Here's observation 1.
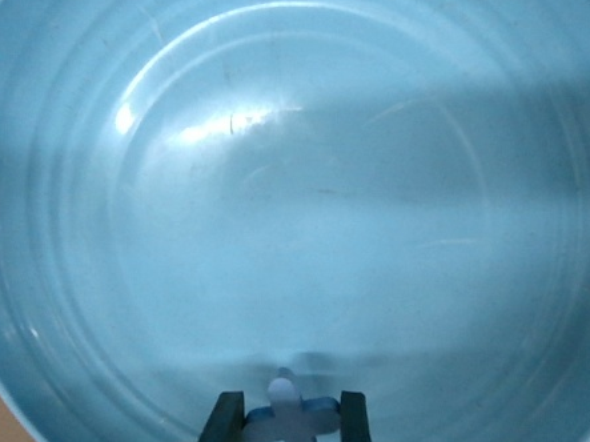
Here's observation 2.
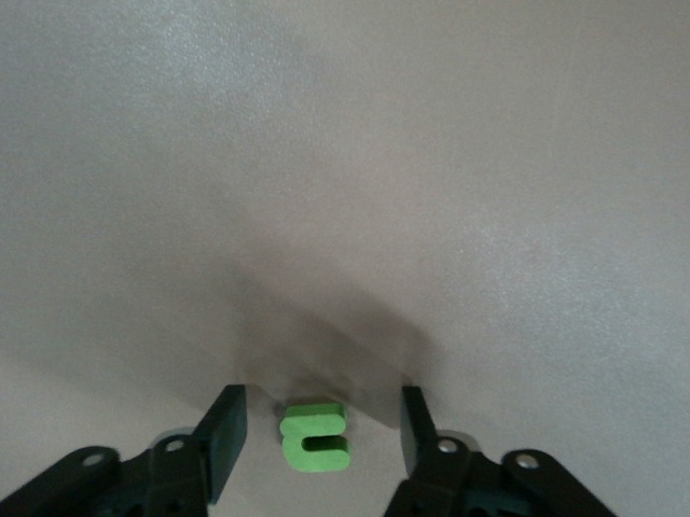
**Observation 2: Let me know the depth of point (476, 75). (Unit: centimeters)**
Around 13.5 centimeters.

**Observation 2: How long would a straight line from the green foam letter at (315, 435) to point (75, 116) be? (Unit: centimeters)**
About 13.9 centimeters.

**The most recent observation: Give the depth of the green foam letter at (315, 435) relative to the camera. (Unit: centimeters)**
It's about 15.0 centimeters away.

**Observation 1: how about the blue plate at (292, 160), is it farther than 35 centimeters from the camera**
No.

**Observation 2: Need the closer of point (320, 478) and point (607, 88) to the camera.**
Point (607, 88) is closest.

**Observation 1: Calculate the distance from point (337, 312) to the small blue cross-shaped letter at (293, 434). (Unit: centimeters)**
Best guess: 3.8 centimeters.

